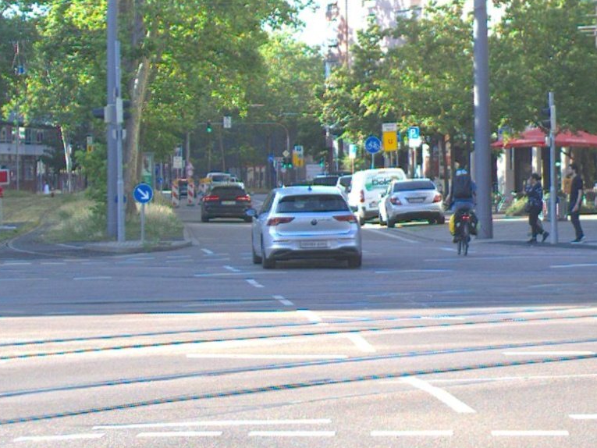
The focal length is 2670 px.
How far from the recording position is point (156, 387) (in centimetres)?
2015

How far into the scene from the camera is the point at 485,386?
1971cm

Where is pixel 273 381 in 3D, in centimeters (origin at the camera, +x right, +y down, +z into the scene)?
(-19, 120, 2053)

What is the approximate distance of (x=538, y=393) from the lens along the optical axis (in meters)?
18.8

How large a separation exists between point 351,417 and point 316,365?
5.27 meters

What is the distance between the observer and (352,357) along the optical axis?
23.1 m

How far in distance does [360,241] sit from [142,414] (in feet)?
91.3

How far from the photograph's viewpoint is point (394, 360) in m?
22.6

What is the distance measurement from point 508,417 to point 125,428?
8.01ft

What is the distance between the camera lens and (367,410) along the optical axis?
1776 cm

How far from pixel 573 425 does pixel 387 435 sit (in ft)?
4.22

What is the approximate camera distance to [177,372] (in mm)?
21514

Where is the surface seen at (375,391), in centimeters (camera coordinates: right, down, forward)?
(57, 123, 1974)

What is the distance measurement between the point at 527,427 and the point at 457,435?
25.8 inches

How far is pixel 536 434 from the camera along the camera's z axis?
16015mm

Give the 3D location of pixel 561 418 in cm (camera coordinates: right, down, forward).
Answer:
(167, 123, 1698)

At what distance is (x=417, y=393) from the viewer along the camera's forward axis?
19068mm
